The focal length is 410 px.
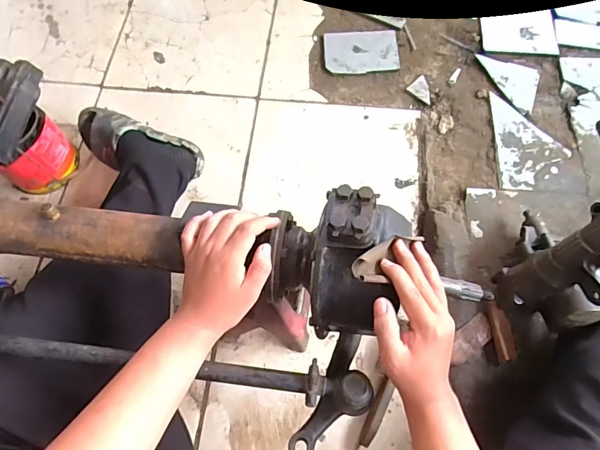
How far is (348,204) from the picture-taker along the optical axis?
18.86 inches

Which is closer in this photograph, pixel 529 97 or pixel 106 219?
pixel 106 219

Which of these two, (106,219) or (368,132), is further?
(368,132)

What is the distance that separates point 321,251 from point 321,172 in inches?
19.40

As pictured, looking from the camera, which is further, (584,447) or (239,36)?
(239,36)

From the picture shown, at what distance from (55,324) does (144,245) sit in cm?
16.8

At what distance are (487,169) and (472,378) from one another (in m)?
0.451

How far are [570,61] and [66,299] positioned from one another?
119.1 centimetres

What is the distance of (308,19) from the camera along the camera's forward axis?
1095mm

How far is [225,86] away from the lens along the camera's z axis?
3.403 feet

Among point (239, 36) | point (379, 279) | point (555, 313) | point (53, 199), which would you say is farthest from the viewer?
point (239, 36)

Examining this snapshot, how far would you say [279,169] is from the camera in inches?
37.26

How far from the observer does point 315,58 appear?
1.051 metres

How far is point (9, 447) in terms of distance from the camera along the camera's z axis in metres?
0.452

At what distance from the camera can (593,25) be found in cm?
104.2

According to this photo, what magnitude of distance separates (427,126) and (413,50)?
231mm

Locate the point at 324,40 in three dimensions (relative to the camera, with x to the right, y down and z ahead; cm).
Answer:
(6.5, -47.6, 106.9)

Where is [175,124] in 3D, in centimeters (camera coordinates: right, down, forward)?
(-30.0, -24.2, 100.6)

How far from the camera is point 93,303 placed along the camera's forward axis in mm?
599

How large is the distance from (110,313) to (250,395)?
31.5 cm

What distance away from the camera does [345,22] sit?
1095 mm

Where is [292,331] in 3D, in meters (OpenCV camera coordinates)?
(-0.014, 0.197, 0.763)

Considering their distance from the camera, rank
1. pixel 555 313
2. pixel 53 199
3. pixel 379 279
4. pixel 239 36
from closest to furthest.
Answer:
pixel 379 279 < pixel 555 313 < pixel 53 199 < pixel 239 36
